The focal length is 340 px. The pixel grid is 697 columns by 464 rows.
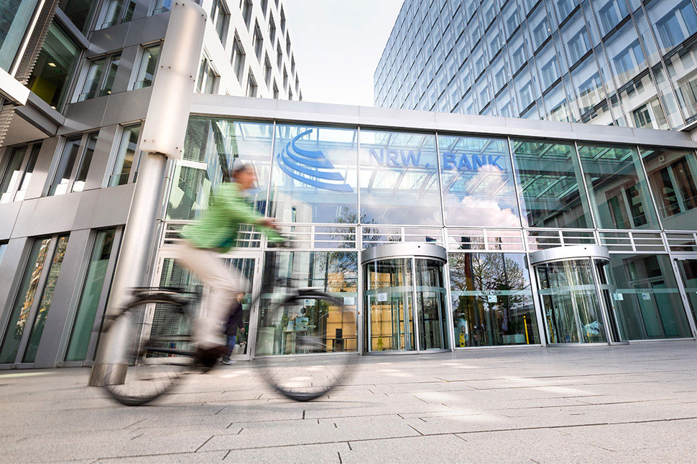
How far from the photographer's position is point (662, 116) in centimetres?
1232

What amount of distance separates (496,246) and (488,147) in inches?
129

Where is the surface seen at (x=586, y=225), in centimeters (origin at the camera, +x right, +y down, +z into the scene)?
(709, -18, 1025)

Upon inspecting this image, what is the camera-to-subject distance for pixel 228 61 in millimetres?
12062

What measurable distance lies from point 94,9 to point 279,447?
14786mm

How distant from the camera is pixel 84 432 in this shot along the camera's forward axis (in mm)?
1894

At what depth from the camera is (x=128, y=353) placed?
3021 millimetres

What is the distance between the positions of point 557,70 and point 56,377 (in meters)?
21.0

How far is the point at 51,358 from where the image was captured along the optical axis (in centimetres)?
762

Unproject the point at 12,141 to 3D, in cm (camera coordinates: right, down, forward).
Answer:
(-983, -266, 1008)

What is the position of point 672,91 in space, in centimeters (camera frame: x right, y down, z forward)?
(1127, -489, 1199)

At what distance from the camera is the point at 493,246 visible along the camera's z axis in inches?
375

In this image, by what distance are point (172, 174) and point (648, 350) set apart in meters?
11.4

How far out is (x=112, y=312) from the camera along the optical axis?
2.94 m

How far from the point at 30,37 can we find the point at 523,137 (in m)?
12.3

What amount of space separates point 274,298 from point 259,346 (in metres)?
0.84

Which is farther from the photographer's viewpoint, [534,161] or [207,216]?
[534,161]

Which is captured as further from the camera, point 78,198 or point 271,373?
point 78,198

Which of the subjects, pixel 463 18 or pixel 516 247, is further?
pixel 463 18

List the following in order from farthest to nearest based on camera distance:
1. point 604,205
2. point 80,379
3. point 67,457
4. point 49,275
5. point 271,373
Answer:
1. point 604,205
2. point 49,275
3. point 80,379
4. point 271,373
5. point 67,457

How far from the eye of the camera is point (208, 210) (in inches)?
116

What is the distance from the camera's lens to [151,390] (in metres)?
2.70

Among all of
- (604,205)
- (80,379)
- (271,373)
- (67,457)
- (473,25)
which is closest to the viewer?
(67,457)
